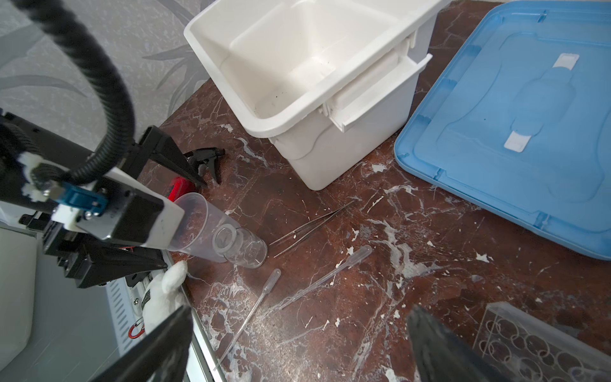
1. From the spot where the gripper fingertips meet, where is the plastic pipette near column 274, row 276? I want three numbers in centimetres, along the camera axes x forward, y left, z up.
(20.5, 3.0, -5.9)
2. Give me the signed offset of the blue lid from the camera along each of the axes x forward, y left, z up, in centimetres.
(27.7, -26.9, 6.8)
